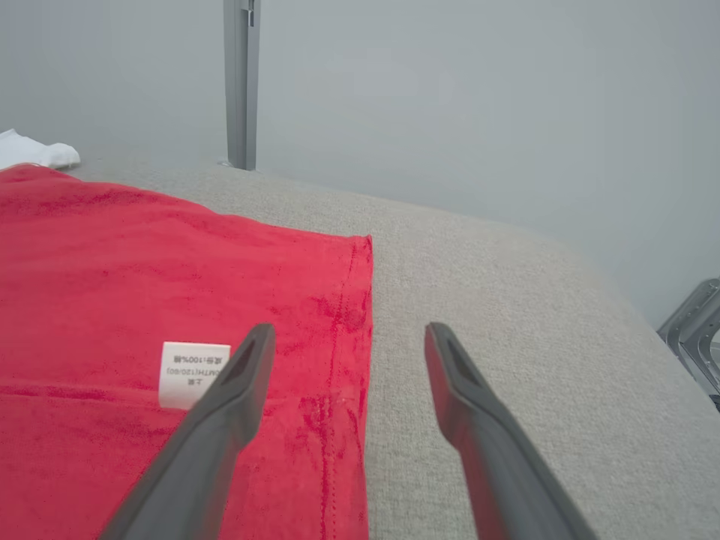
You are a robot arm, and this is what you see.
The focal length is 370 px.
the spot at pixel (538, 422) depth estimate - 20.0 centimeters.
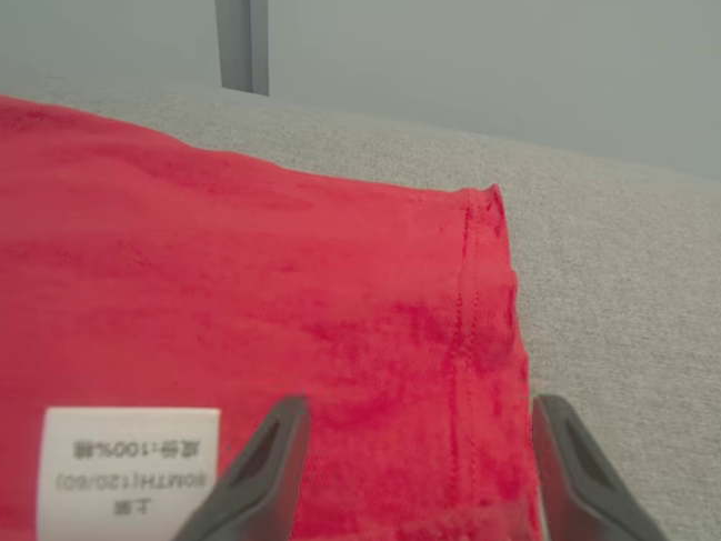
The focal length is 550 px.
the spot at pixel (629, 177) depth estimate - 31.5 centimeters.
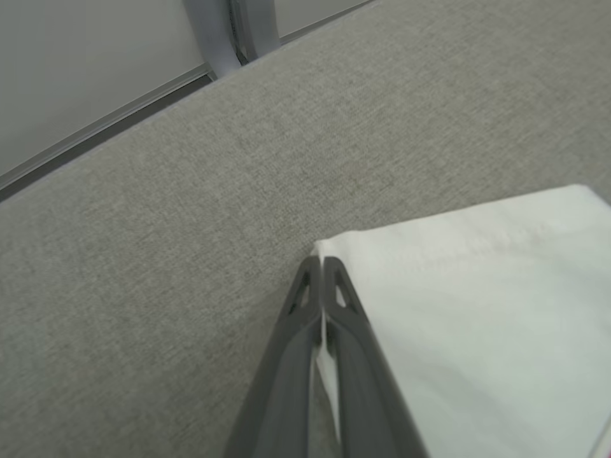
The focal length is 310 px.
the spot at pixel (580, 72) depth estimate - 13.5 centimeters.
